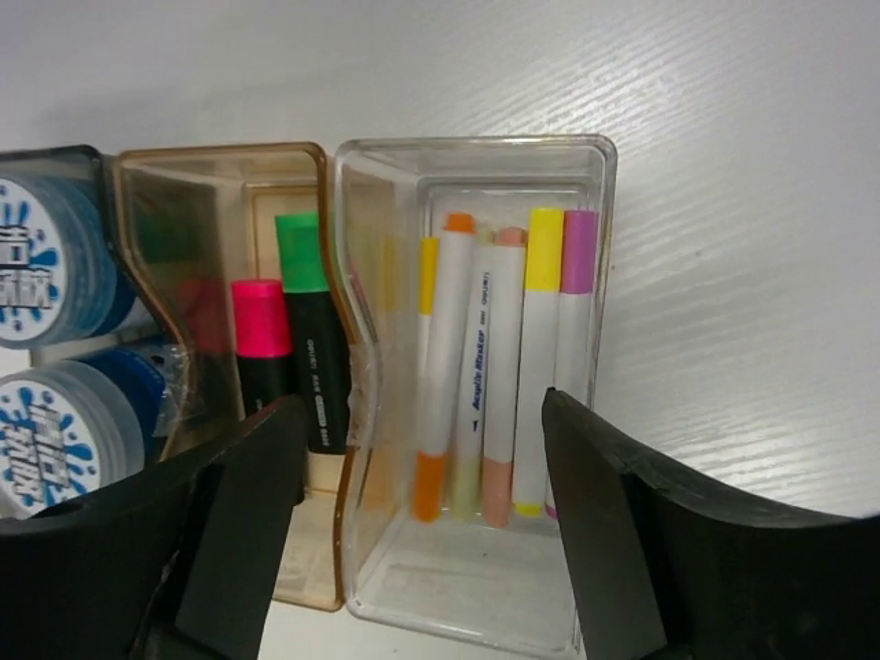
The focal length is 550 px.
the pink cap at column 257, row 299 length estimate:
3.3 cm
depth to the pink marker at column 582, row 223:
19.5 cm
